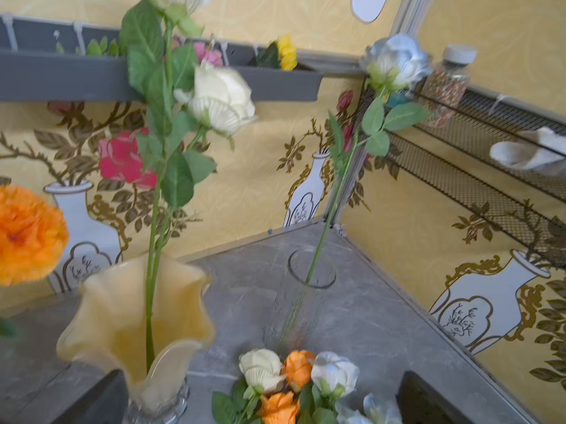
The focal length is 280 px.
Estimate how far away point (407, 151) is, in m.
0.664
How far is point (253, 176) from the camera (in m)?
0.638
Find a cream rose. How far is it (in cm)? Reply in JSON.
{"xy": [221, 105], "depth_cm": 26.5}
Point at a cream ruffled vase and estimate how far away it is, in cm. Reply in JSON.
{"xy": [117, 305], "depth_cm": 31.6}
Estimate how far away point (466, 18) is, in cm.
52.0
